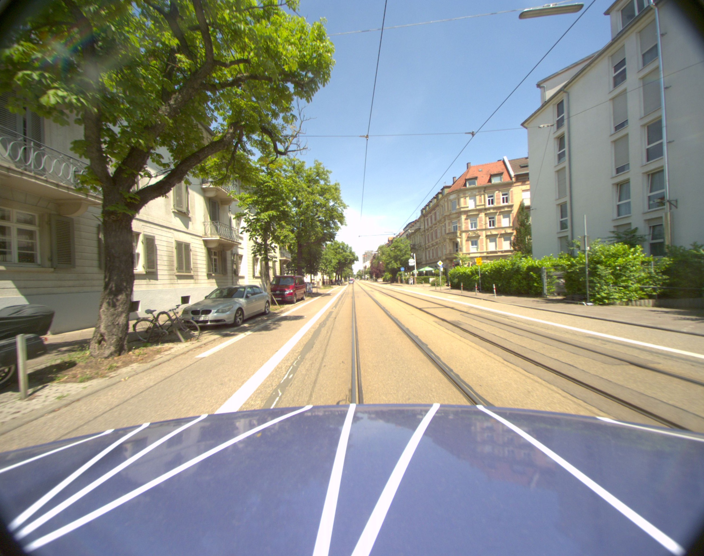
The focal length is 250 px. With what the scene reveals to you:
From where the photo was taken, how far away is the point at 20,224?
7359 millimetres

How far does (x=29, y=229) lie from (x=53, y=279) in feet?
5.29

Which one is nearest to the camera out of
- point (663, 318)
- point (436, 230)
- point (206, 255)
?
point (663, 318)

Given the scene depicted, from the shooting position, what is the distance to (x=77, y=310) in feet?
27.1

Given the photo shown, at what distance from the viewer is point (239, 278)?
793 inches

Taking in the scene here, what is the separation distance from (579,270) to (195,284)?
1989 centimetres

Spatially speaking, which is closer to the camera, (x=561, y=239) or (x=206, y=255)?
(x=206, y=255)

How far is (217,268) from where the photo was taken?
17265mm

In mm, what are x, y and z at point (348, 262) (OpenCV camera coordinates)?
(-1430, -4920, 66127)

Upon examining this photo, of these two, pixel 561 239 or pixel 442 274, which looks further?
pixel 442 274

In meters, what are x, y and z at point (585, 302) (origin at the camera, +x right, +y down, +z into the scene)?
(10.60, 1.01, 11.31)

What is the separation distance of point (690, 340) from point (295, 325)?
11.0 metres

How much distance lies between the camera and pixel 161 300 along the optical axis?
1185cm

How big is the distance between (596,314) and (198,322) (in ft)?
48.3

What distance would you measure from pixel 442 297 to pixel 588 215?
1145 centimetres

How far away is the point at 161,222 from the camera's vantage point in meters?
12.1

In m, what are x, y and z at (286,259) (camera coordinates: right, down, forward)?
(-8.62, -2.68, 31.78)

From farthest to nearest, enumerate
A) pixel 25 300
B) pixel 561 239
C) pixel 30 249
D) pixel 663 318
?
pixel 561 239 → pixel 663 318 → pixel 30 249 → pixel 25 300

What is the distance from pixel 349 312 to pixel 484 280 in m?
13.8

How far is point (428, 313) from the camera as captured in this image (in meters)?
10.9

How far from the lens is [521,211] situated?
33645 millimetres

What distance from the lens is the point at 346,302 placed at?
17342 millimetres

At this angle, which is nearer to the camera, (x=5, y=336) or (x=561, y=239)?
(x=5, y=336)
